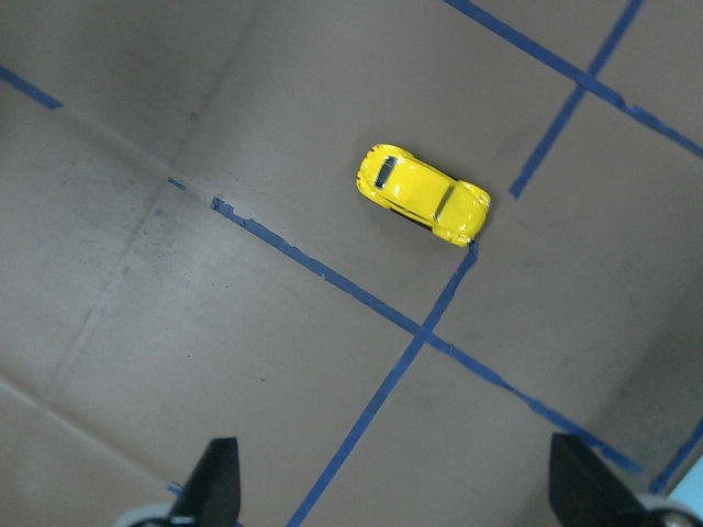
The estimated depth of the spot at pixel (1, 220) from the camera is 17.4 inches.
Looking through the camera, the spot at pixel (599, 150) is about 15.9 inches away.
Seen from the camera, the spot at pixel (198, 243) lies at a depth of 17.1 inches.
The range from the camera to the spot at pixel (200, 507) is 4.3 inches.
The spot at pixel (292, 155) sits 16.6 inches from the camera.
